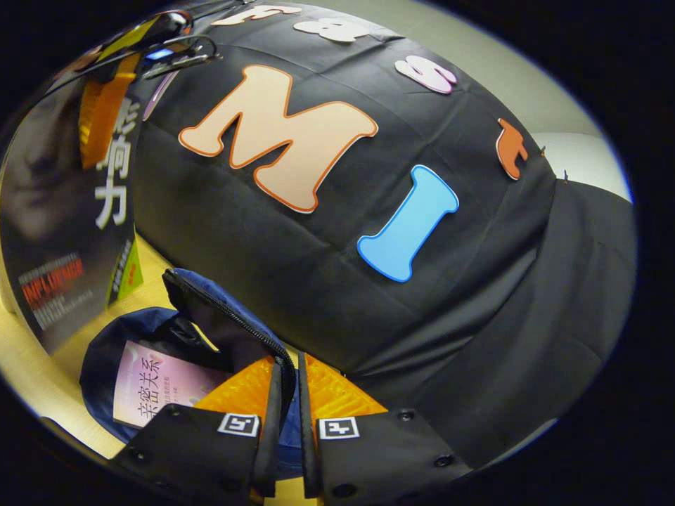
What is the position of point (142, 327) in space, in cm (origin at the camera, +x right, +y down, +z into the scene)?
(-28.3, 12.6, 22.0)

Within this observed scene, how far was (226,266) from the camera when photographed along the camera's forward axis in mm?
480

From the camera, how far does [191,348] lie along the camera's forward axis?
0.837ft

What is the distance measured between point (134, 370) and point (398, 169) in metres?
0.613

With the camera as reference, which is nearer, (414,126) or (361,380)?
(414,126)

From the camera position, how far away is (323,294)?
0.503 metres

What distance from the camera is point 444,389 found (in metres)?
0.527

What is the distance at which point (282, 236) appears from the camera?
0.465m

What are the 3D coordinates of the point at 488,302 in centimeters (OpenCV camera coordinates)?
(48.3, 16.7, 57.6)

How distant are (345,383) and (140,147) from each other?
0.749m

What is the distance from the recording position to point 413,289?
1.716 ft

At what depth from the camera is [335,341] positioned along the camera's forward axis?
53.7cm

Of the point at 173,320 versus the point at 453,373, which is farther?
the point at 453,373

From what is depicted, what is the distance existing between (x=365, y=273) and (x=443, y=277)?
0.215 m

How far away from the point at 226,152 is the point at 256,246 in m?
0.251

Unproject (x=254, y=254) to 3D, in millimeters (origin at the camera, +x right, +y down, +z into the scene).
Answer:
(-184, 4, 472)

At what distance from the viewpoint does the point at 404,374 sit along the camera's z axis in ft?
1.885

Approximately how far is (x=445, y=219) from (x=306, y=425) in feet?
1.803

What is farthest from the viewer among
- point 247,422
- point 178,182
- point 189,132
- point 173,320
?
point 178,182

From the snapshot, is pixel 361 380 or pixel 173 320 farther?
pixel 361 380

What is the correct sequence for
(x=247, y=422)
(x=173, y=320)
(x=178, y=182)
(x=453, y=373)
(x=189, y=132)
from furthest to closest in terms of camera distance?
(x=453, y=373), (x=178, y=182), (x=189, y=132), (x=173, y=320), (x=247, y=422)

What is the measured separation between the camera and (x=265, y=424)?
0.056 metres

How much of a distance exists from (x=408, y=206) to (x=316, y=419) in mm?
488
